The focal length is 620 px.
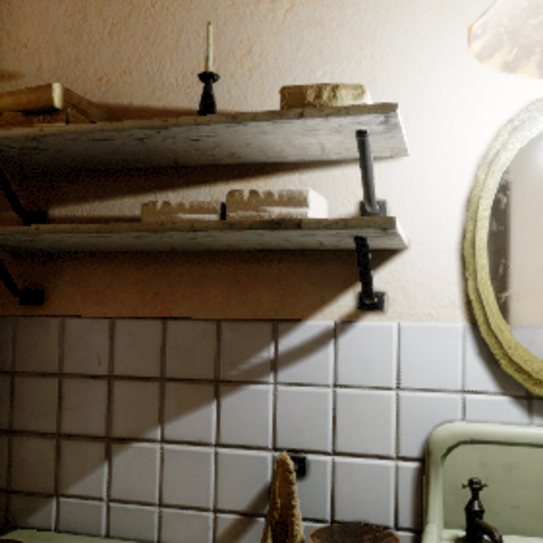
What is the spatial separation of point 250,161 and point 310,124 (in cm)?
37

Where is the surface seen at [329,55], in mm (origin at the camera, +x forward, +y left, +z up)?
(1793, -171, 612)

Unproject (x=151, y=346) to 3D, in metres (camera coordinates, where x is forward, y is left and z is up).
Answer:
(1.87, 0.35, -0.23)

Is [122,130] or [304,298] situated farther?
[304,298]

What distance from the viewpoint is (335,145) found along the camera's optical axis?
162 cm

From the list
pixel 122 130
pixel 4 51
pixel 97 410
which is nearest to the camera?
pixel 122 130

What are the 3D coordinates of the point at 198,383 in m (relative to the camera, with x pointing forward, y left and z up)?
(1.81, 0.21, -0.33)

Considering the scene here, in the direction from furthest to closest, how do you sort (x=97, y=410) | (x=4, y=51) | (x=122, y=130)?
1. (x=4, y=51)
2. (x=97, y=410)
3. (x=122, y=130)

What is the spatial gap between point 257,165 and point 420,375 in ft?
2.49

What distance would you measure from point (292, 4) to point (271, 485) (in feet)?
4.55

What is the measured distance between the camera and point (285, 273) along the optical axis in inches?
69.6

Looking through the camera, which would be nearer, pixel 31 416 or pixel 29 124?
pixel 29 124

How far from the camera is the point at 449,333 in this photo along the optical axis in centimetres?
162

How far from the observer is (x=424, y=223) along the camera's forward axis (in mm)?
1666

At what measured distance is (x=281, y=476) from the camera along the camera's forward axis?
5.26 ft

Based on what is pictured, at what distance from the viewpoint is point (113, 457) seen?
1.87 metres

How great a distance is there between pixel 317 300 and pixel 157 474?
0.71 m

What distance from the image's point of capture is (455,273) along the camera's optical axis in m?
1.63

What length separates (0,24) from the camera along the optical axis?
214cm

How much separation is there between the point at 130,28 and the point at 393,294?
3.84 feet

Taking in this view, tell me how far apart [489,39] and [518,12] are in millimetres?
81

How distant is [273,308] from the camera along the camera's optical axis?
1.77 meters

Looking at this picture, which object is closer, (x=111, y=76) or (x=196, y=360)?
(x=196, y=360)
